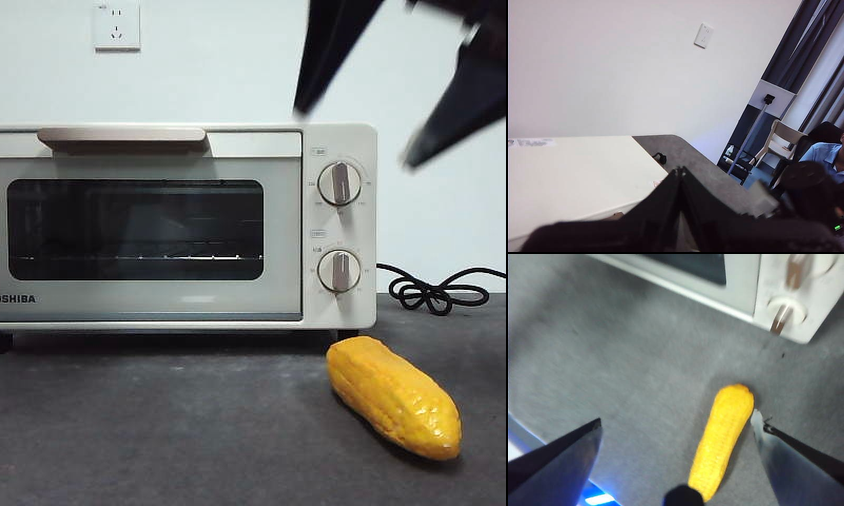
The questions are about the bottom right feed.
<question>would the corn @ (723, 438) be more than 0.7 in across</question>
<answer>Yes</answer>
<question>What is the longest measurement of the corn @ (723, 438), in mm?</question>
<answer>130</answer>
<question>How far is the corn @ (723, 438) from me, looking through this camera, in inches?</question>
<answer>10.4</answer>
